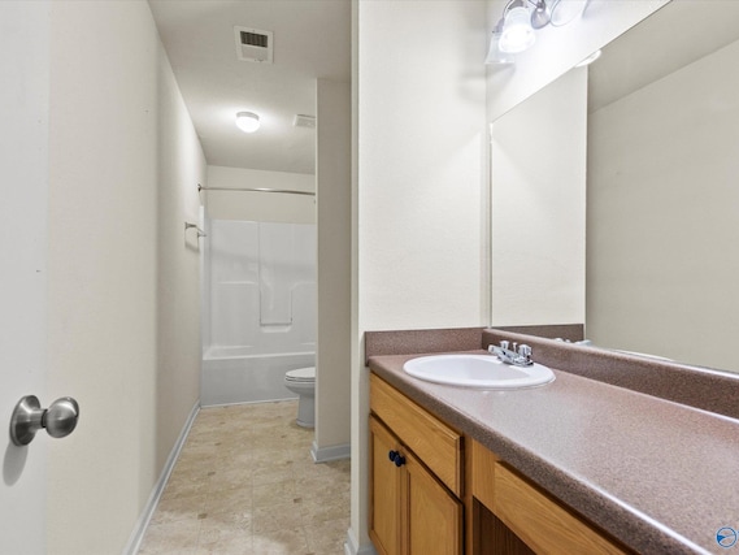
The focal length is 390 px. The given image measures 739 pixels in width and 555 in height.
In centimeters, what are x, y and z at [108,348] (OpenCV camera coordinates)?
(-91, 25, 137)

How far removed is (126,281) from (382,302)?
1026mm

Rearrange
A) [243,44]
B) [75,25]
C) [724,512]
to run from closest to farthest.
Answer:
1. [724,512]
2. [75,25]
3. [243,44]

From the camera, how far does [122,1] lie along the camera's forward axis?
4.93 feet

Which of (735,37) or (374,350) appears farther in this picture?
(374,350)

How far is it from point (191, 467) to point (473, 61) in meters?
2.70

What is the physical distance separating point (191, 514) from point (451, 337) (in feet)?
5.00

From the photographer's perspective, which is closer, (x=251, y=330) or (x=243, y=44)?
(x=243, y=44)

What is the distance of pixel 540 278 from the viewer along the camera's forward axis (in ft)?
4.92

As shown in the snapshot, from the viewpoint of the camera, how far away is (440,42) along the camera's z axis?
166cm

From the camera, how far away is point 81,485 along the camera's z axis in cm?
115

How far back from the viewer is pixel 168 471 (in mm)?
2252

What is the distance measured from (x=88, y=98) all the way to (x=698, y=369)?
1.83 m

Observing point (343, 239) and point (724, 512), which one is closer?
point (724, 512)

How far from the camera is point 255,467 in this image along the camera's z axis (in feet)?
7.73

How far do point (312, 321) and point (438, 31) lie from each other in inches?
127

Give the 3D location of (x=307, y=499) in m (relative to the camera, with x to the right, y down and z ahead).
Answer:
(-0.32, 1.15, 2.00)

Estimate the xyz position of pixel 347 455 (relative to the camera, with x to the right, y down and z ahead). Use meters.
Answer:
(-0.14, 1.14, 2.48)

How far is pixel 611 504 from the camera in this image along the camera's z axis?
49 centimetres

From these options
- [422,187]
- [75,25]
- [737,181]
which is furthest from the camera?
[422,187]

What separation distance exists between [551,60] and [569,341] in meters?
1.04

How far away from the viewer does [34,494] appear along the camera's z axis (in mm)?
555

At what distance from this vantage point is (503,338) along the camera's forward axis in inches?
60.9
